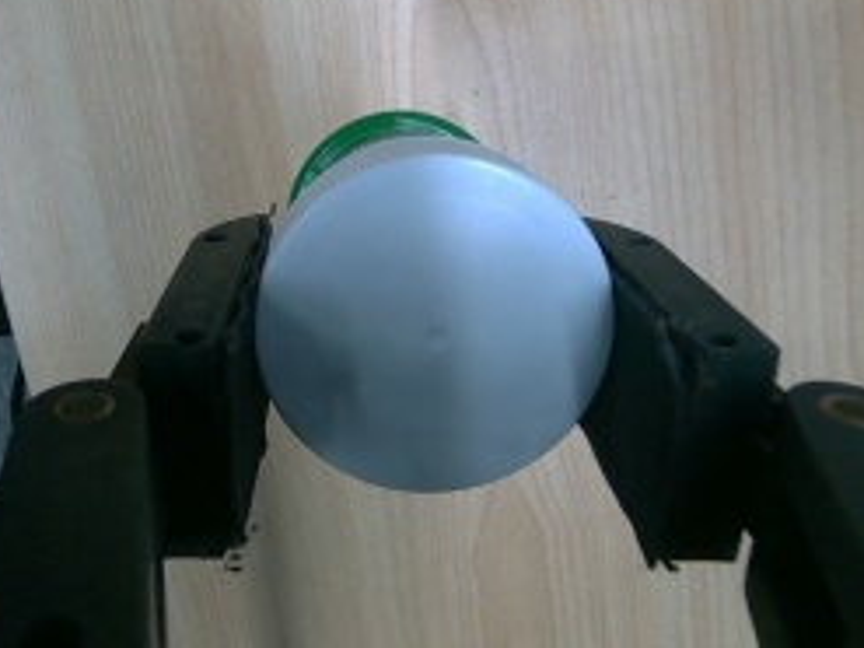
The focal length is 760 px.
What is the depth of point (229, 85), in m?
0.21
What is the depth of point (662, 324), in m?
0.08
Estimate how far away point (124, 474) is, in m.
0.06
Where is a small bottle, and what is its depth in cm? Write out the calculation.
Location: (432, 306)
Edge pixels: (284, 221), (575, 416)
Size in the image = sqrt((575 - 284)^2 + (416 - 221)^2) = 350 px
True size ≈ 4.1 cm
Depth = focal length * true size / size in the image = 760 * 4.1 / 350 = 8.9 cm
